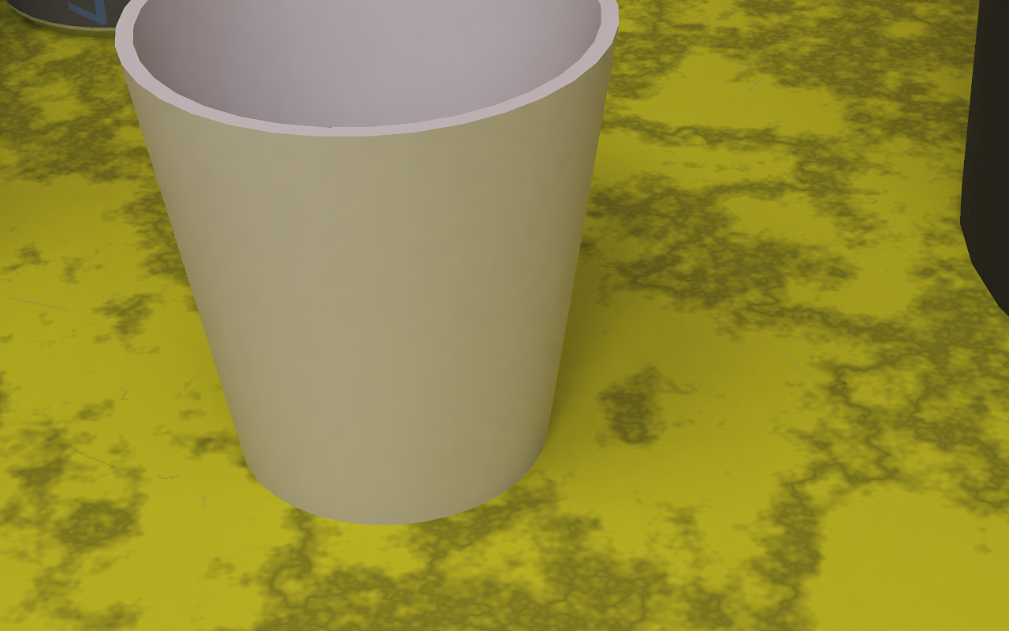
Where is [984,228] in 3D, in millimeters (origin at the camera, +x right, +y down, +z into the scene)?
(102, -19, 416)

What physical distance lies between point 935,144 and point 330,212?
211mm

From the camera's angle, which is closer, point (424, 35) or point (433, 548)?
point (433, 548)

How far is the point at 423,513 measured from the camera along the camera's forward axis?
357mm

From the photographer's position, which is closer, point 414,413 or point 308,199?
point 308,199

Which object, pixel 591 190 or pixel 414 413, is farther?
pixel 591 190

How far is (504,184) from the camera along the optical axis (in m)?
0.313

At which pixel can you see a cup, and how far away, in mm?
[377,237], 312 mm

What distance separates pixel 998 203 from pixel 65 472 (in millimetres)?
197

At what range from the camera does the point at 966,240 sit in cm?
43.4

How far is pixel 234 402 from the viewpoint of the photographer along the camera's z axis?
1.170ft

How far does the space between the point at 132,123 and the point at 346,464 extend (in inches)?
6.78

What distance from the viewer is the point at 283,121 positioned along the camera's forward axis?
0.377 m

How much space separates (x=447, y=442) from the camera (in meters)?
0.346

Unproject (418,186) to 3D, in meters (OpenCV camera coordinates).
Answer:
(-0.014, -0.020, 0.306)

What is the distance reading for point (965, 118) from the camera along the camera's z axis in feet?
1.581

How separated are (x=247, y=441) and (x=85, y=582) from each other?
0.039m

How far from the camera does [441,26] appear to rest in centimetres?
37.3
